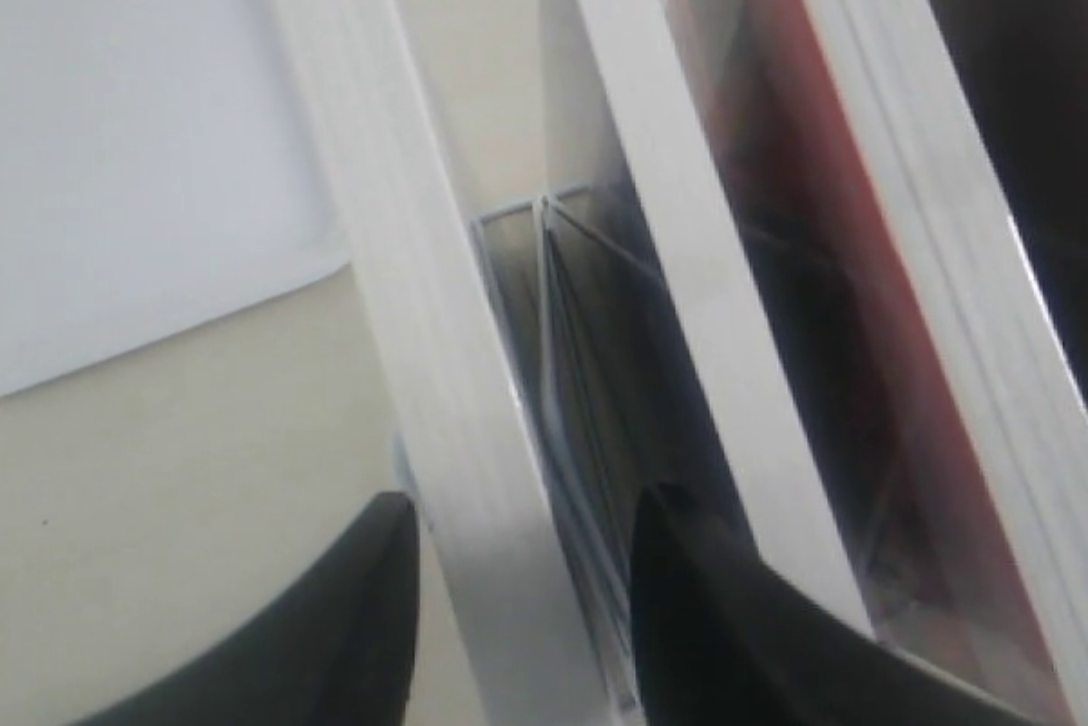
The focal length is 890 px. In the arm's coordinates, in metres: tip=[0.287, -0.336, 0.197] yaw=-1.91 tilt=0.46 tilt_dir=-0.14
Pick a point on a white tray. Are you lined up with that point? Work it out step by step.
White tray: at (140, 192)
Going straight down, the gripper lands at: (539, 590)
Offset right in the picture ≈ -0.180 m
Offset up in the picture ≈ 0.120 m
Picture right, in the arm's axes = (cos(yaw), sin(yaw)) = (cos(-1.91), sin(-1.91)) = (-0.333, -0.943)
Picture up, in the arm's axes = (-sin(yaw), cos(yaw)) = (0.943, -0.333)
Move = offset right × picture right + offset up × picture up = -0.180 × (-0.333, -0.943) + 0.120 × (0.943, -0.333) = (0.173, 0.130) m
Goal = tip + move = (0.287, -0.336) + (0.173, 0.130) = (0.460, -0.206) m
Distance to move = √(0.173² + 0.130²) = 0.216 m
Lined up (within 0.02 m)? 0.216 ≥ 0.02, so no
